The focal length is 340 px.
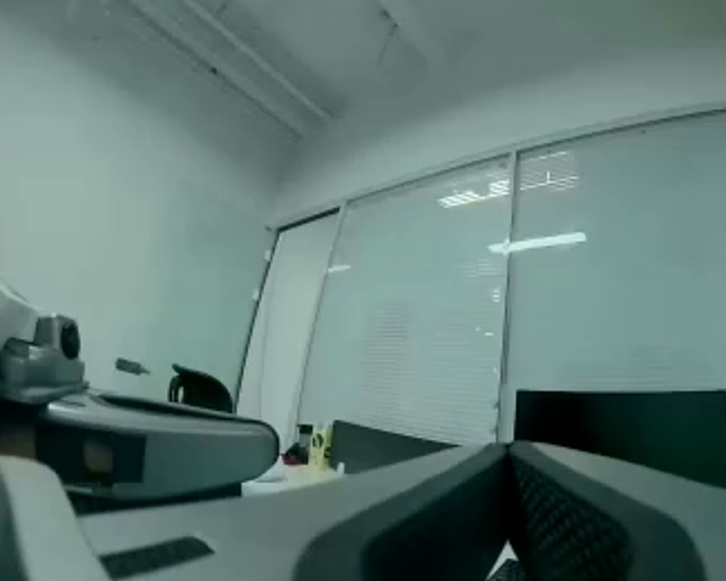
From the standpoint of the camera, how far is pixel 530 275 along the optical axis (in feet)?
3.93

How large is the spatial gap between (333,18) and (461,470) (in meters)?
3.07

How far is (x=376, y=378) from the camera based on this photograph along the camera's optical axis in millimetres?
1676

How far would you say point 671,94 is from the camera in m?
0.87

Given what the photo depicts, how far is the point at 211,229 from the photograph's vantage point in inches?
113.19

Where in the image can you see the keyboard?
[505,579]

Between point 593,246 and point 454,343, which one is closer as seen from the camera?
point 593,246

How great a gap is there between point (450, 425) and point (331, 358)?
0.87 m

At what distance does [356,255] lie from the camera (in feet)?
6.92

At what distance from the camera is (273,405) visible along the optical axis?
2.40 meters

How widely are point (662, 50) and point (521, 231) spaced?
46.93 inches

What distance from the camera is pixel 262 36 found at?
2.62 metres

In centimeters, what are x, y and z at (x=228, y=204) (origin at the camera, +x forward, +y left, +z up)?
(300.8, 116.8, 70.4)

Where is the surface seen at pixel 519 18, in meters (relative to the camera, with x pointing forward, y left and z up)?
(1.767, -0.906, 1.912)

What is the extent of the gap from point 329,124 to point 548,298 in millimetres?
2823

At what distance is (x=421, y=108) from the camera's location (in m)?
2.15

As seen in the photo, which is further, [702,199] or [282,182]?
[282,182]

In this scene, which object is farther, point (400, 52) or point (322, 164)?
point (322, 164)
